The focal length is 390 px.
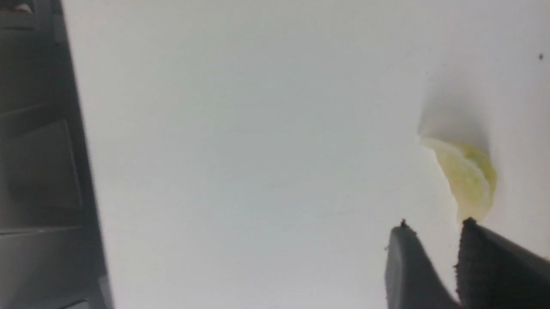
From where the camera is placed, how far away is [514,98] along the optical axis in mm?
230

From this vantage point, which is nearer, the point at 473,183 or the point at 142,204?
the point at 473,183

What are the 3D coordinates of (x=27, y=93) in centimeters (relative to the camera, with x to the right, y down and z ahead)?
(-22.0, -5.9, 33.8)

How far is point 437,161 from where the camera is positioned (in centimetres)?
23.5

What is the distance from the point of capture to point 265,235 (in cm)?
24.4

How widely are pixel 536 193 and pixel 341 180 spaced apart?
11.5 centimetres

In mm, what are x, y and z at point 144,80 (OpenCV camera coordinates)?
(-87, -51, 245)

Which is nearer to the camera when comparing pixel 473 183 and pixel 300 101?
pixel 473 183

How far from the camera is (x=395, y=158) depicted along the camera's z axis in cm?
23.6

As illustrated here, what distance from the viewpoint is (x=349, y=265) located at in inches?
9.49

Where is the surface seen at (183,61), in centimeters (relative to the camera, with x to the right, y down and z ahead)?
(-6.2, -6.3, 24.3)

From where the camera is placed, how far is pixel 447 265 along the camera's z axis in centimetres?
23.7

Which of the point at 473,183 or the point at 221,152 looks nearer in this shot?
the point at 473,183

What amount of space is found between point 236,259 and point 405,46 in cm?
16.6

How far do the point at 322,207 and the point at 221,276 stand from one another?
77mm

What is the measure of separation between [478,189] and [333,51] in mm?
115

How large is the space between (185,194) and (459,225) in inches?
6.63

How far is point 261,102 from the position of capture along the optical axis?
24.0 centimetres

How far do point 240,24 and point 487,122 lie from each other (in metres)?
0.160

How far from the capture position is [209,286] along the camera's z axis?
9.74 inches

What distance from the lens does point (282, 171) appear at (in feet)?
0.792
